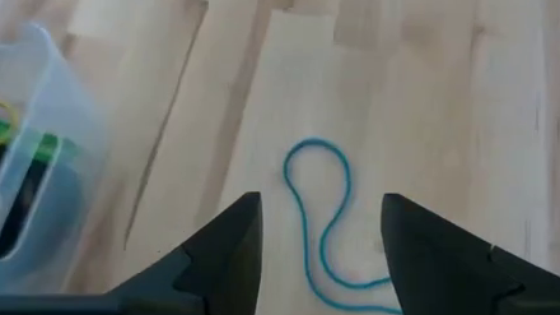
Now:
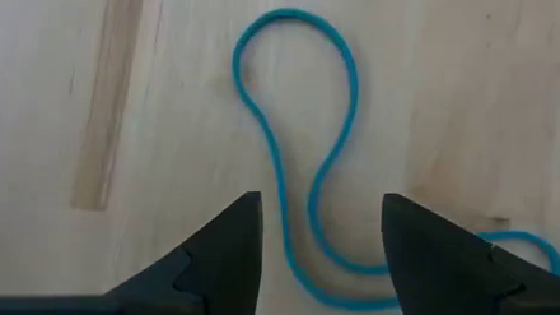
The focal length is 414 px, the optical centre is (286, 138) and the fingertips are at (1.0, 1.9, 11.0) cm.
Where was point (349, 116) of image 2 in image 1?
[345, 198]
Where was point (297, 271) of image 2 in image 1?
[313, 286]
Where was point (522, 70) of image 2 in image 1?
[447, 180]
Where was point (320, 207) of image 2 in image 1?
[327, 248]
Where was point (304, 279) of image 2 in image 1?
[317, 292]
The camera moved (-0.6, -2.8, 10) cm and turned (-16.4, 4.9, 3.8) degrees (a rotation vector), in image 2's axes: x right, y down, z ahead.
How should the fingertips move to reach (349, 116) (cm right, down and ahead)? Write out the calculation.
Match in image 1: (345, 198)
Lens distortion: small
Without the rotation = (345, 198) rotated by (16.4, -4.9, -3.8) degrees = (309, 76)
Shift in x = 309 - 349 = -40 px
Pixels from centre = 309 - 286 = 23 px
Depth = (focal length · move right - pixels from centre · move ahead) / shift = (414 · (-0.6) - 23 · 10) / (-40) = (-248.4 - 230) / (-40) = -478.4 / (-40) = 12.0 cm
Right of the camera = (x - centre x) · depth / focal length = (349 - 286) · 12.0 / 414 = 1.8 cm
Down from the camera = (y - centre y) · depth / focal length = (116 - 138) · 12.0 / 414 = -0.6 cm
Offset = (right, down, depth) - fingertips = (1.8, -0.6, 12.0) - (1.0, 1.9, 11.0) = (0.8, -2.5, 1.0) cm
Between the fingers? no
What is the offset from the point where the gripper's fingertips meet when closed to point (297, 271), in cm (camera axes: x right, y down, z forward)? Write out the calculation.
Match in image 1: (313, 286)
Lens distortion: small
Without the rotation = (313, 286) rotated by (16.4, -4.9, -3.8) degrees = (282, 161)
Shift in y = 161 - 271 = -110 px
Pixels from centre = 161 - 138 = 23 px
Depth = (focal length · move down - pixels from centre · move ahead) / shift = (414 · (-2.8) - 23 · 10) / (-110) = (-1159.2 - 230) / (-110) = -1389.2 / (-110) = 12.6 cm
Right of the camera = (x - centre x) · depth / focal length = (297 - 286) · 12.6 / 414 = 0.3 cm
Down from the camera = (y - centre y) · depth / focal length = (271 - 138) · 12.6 / 414 = 4.0 cm
Offset = (right, down, depth) - fingertips = (0.3, 4.0, 12.6) - (1.0, 1.9, 11.0) = (-0.7, 2.1, 1.6) cm
Between the fingers? no
